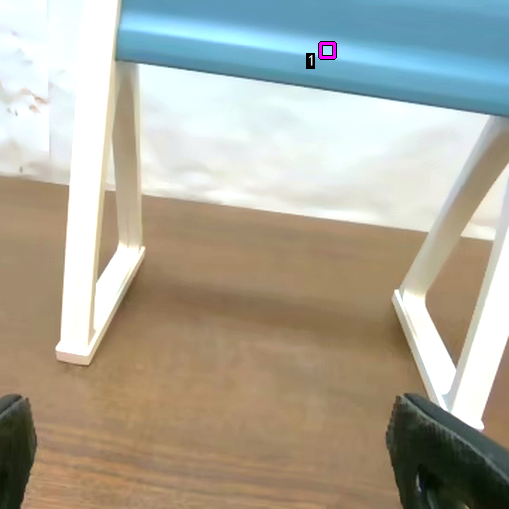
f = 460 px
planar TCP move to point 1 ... 6.5 cm to the right, 5.5 cm up.
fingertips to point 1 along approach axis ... 23.3 cm.
